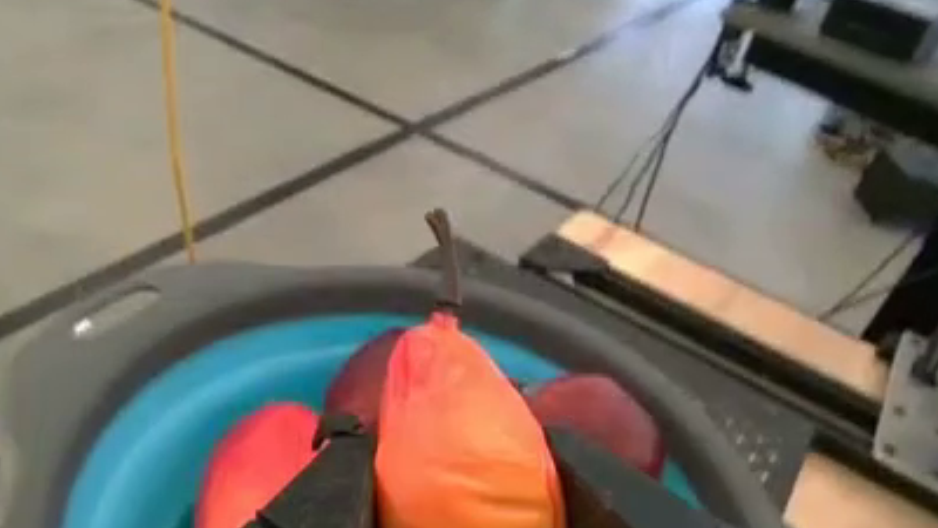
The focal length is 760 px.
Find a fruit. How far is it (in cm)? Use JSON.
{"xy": [263, 451], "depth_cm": 22.4}
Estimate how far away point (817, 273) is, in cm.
248.6
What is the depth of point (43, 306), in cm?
180.0
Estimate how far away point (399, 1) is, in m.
3.924
